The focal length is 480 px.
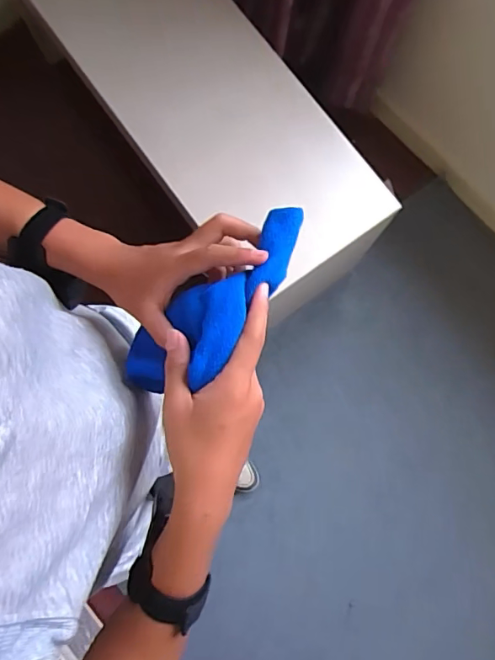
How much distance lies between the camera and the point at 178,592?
14.31 inches

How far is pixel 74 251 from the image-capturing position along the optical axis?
444mm

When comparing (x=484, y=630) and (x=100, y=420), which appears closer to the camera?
(x=100, y=420)

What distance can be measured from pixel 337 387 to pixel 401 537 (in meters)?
0.507

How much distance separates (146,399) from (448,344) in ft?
4.781

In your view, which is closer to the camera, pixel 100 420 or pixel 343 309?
pixel 100 420

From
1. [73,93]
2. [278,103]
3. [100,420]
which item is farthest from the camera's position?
[73,93]

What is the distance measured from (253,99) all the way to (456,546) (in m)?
1.481

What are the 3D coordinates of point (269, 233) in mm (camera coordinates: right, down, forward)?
(18, -80, 397)

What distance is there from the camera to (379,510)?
153.9 centimetres

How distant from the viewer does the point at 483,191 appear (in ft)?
5.195

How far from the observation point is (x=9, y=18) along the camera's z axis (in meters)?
1.568

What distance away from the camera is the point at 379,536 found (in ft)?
4.958

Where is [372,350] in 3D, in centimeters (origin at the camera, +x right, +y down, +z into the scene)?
(42.5, 7.0, 162.9)

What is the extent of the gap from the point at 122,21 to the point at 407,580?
6.187ft

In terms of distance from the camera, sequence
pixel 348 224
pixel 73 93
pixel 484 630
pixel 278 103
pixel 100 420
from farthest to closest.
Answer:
pixel 73 93 > pixel 484 630 > pixel 278 103 > pixel 348 224 > pixel 100 420

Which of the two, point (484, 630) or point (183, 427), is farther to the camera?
point (484, 630)

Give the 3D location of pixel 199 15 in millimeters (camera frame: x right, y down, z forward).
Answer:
(-131, -863, 1315)

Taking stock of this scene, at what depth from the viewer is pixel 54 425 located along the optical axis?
0.287m

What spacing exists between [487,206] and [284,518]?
1.217 metres

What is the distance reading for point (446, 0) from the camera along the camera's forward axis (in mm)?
1262

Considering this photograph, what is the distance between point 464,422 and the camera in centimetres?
161.4

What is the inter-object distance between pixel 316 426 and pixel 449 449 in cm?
45.3
